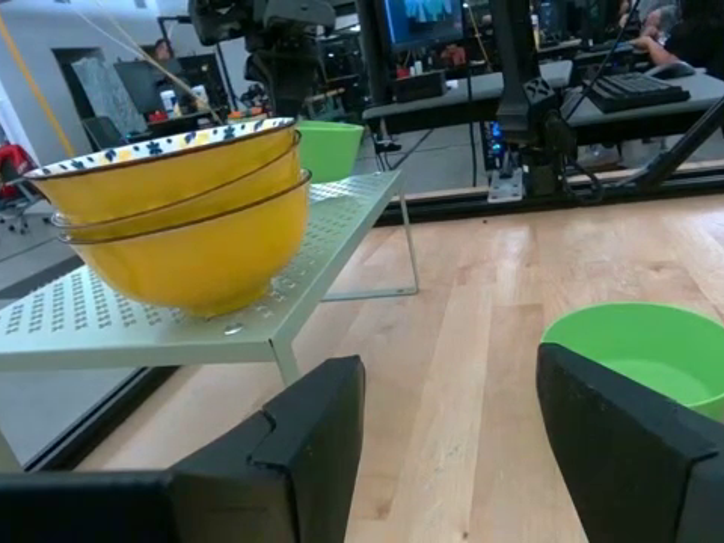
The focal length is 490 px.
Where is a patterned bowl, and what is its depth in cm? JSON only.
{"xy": [113, 183], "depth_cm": 18.2}
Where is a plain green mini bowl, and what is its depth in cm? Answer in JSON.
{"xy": [673, 349], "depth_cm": 34.0}
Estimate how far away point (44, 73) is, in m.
3.67
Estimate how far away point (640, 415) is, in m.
0.07
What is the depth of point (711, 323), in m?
0.32
